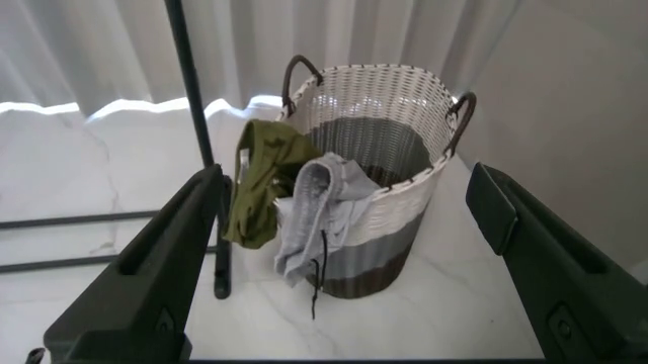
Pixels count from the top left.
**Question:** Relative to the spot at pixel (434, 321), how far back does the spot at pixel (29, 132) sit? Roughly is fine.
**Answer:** 14 inches

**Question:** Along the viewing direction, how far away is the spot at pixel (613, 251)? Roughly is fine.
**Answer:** 30 inches

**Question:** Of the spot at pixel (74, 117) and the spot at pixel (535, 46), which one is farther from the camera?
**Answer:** The spot at pixel (74, 117)

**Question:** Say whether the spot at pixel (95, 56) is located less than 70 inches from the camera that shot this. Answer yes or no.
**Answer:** Yes

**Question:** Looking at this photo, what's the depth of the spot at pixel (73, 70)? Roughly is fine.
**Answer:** 46 inches

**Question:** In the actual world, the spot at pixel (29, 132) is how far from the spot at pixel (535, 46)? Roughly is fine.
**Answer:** 67 inches

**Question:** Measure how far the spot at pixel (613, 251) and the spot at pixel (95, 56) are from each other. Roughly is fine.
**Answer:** 66 inches

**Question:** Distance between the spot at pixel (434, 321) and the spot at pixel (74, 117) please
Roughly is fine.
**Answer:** 57 inches

